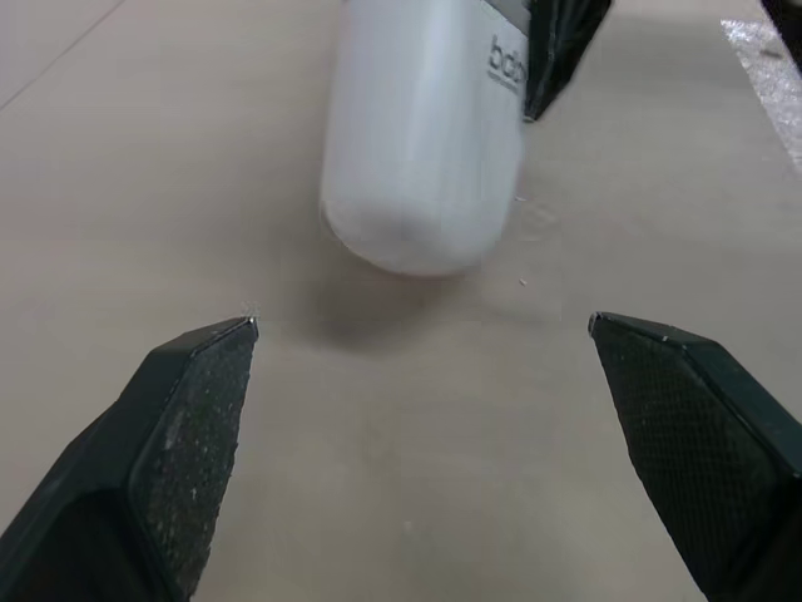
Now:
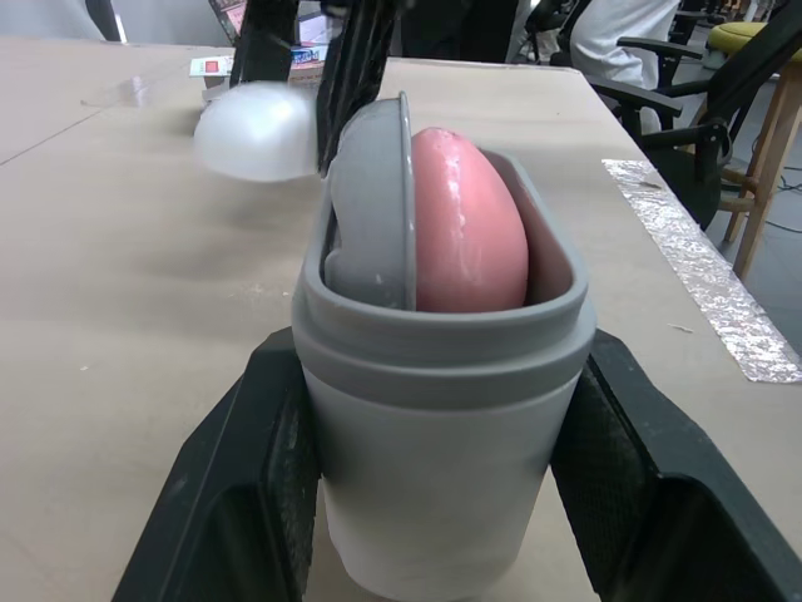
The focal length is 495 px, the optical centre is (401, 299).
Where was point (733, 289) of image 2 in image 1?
out of view
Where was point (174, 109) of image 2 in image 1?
out of view
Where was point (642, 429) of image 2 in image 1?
on the gripper
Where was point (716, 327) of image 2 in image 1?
out of view
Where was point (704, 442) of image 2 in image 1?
on the gripper
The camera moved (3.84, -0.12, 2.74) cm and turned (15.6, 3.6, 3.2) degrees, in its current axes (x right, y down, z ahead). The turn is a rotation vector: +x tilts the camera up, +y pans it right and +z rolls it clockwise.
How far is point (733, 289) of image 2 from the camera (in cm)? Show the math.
Match in image 1: out of view, so can't triangulate
Depth ≈ 21.4 cm
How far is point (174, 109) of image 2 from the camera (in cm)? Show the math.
Match in image 1: out of view, so can't triangulate
Depth ≈ 38.4 cm
